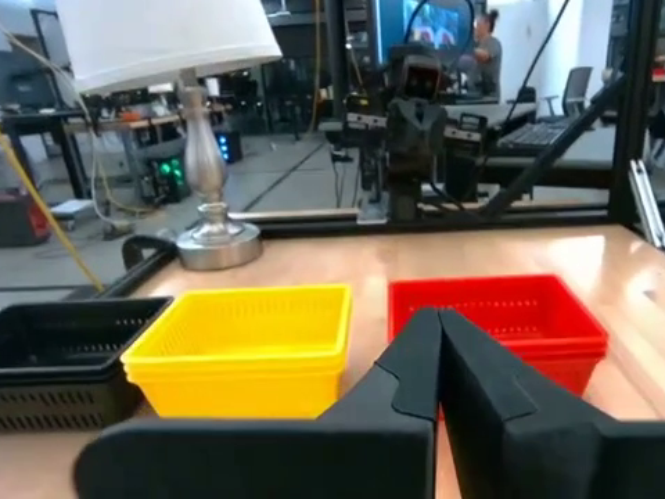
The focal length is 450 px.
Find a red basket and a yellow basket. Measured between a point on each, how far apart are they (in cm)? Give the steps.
Red basket: pixel (525, 309), depth ≈ 40.3 cm
Yellow basket: pixel (197, 379), depth ≈ 30.3 cm
Difference in the image plane ≈ 25.4 cm
Depth difference = 40.3 − 30.3 = 10.0 cm
Total distance = √(difference in the image plane² + depth difference²) = √(25.4² + 10.0²) = 27.3 cm
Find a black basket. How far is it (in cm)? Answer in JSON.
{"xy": [36, 379], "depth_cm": 30.5}
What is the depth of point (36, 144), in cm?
366.8
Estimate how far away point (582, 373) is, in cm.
30.7
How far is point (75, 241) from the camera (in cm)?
328.8
